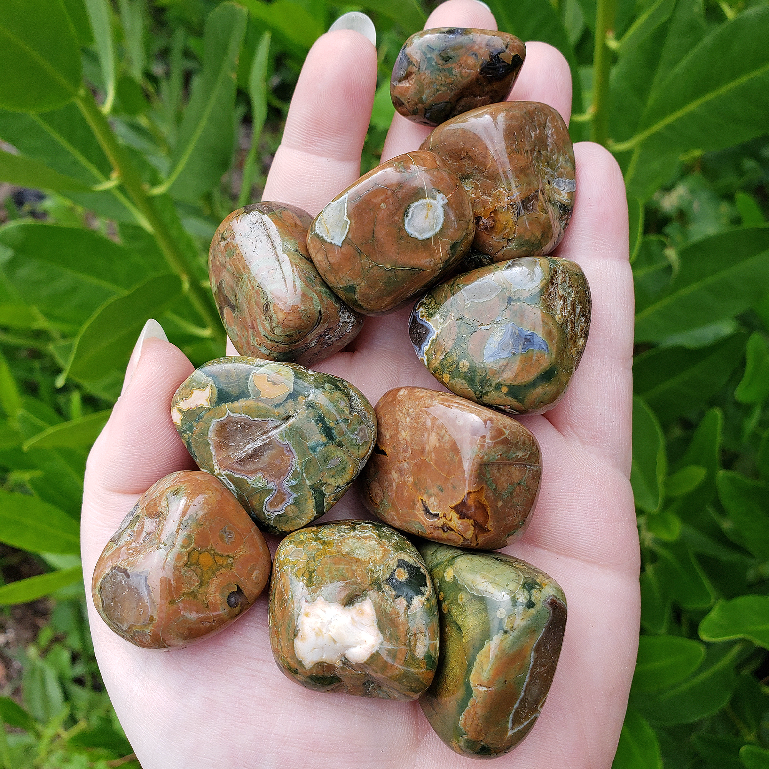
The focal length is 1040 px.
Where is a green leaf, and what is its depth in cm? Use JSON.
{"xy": [119, 327], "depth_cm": 22.8}
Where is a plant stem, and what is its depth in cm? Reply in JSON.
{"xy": [149, 210], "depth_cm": 24.5}
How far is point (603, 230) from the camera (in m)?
0.23
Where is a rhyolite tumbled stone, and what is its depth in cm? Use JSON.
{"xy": [491, 648], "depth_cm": 18.4}
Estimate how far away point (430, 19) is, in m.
0.24
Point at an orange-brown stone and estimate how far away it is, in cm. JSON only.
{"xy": [180, 564], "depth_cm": 18.9}
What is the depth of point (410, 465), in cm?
20.2
